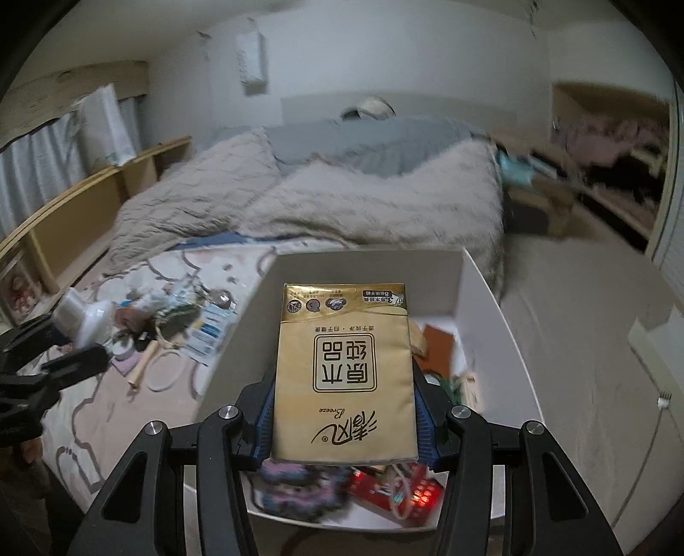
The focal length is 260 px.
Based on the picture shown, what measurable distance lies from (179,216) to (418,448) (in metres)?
0.844

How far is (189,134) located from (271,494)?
1.604 metres

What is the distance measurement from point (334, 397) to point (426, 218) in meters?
0.438

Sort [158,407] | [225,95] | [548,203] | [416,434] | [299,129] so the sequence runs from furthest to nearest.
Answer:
[225,95]
[299,129]
[548,203]
[158,407]
[416,434]

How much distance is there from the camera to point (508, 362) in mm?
199

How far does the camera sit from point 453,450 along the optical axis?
6.4 centimetres

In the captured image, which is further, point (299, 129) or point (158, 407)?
point (299, 129)

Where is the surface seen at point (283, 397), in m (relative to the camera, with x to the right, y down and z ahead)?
(-0.022, 0.037, 0.089)

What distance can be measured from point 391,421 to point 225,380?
18.4cm

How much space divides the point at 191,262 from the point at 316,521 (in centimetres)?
60.5

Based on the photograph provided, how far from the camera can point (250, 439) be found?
0.223ft

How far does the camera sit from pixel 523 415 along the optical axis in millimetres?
158

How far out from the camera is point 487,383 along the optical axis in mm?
239

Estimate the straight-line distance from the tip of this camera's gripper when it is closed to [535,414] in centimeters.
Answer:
14.9

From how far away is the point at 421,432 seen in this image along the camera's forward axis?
7.9cm

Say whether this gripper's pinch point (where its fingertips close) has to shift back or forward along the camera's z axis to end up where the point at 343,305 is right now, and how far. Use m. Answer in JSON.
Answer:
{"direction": "back", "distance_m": 0.023}

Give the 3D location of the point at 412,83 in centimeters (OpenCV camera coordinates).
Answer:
(30.8, -95.2, 87.8)

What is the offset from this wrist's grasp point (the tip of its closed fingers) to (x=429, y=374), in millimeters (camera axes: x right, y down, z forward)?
(95, 52, 148)

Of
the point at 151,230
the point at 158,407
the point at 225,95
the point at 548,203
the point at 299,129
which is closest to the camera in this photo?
the point at 158,407

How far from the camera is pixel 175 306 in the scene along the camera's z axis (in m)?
0.387

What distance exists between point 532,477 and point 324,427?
69 mm

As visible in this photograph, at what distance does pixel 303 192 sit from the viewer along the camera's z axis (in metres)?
0.648

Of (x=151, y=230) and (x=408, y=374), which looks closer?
(x=408, y=374)

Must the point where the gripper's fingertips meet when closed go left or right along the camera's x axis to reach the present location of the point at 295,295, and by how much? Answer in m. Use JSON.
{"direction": "left", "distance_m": 0.022}

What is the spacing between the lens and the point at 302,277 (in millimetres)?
371

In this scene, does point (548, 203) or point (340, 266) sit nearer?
point (340, 266)

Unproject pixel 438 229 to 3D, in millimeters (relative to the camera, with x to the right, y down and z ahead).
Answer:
(167, -117, 438)
